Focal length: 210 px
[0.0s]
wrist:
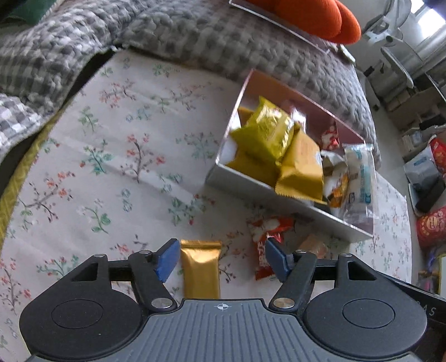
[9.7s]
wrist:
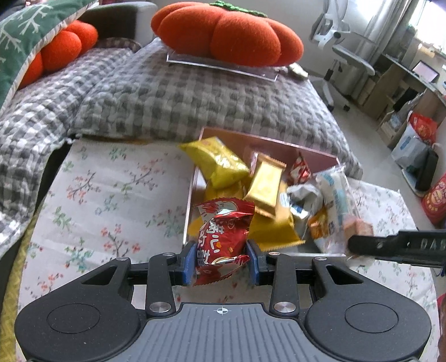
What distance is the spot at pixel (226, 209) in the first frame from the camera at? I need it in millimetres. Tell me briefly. Its depth is about 237 mm.
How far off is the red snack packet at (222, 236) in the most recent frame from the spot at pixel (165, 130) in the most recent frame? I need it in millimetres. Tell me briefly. Looks like 252 mm.
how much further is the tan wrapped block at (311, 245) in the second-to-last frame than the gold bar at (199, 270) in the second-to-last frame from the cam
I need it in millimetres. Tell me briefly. Approximately 42 mm.
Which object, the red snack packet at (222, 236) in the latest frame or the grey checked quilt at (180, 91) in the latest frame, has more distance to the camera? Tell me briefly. The grey checked quilt is farther.
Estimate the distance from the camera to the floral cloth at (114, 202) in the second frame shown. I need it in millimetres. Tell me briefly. That's 256 mm.
